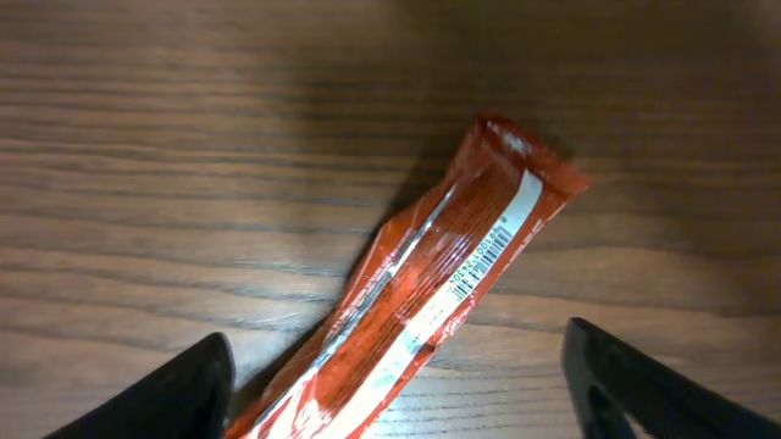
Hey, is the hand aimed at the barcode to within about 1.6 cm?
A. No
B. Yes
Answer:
A
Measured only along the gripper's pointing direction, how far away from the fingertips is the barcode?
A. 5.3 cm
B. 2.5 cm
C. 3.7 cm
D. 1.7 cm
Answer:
A
